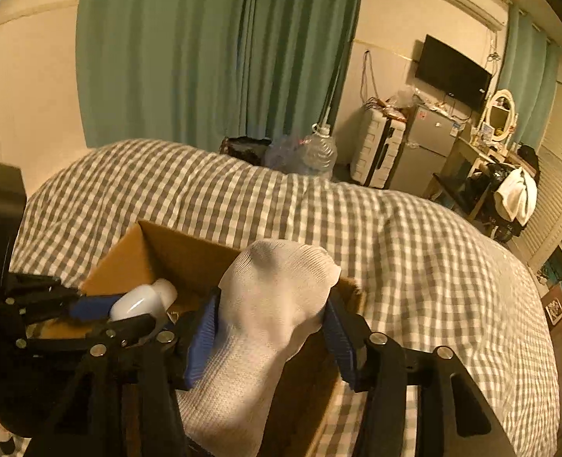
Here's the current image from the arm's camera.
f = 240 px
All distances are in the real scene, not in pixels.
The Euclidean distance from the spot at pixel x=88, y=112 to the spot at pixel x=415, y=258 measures 1016mm.
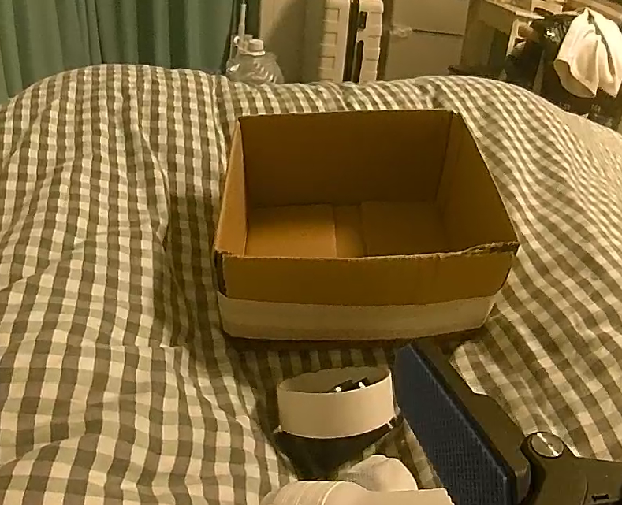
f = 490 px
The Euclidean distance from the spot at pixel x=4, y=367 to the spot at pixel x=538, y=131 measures 621mm.
